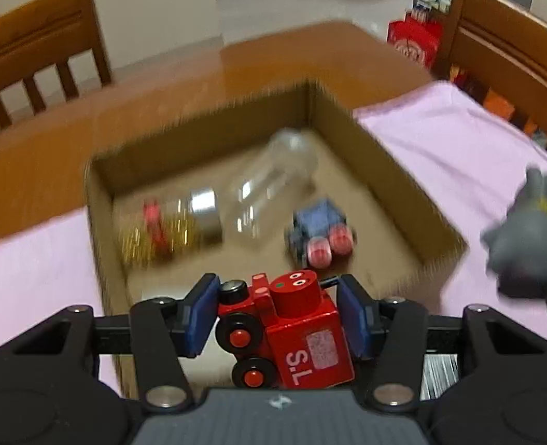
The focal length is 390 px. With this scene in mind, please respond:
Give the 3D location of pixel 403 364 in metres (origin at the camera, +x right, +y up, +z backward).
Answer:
(0.026, -0.029, -0.072)

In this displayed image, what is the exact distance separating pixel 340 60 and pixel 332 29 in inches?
4.70

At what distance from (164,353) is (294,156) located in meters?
0.283

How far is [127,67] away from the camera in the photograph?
1.956 metres

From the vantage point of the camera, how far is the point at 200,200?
323 millimetres

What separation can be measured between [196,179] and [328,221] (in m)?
0.159

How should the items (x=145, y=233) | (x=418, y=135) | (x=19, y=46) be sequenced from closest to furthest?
(x=145, y=233)
(x=418, y=135)
(x=19, y=46)

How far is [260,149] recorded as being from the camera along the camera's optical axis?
0.424 m

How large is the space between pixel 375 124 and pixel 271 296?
0.371 meters

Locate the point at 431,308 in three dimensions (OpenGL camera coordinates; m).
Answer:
(0.135, -0.076, -0.308)

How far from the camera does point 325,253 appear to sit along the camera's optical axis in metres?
0.295

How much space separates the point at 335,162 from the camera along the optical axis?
40.1 centimetres

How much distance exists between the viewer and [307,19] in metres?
2.316

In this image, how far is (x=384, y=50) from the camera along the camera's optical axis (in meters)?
0.576

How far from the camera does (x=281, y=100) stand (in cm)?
39.9

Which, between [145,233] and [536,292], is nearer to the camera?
[536,292]

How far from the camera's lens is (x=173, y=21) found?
1.879 metres

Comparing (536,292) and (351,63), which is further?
(351,63)

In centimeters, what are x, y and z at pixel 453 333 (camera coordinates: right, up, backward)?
(5.0, -3.2, -9.7)

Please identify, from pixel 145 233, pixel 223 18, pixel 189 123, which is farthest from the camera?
pixel 223 18

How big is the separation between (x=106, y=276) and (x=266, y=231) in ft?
0.485

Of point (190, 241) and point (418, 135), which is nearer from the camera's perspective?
point (190, 241)

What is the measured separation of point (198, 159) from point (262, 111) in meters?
0.086
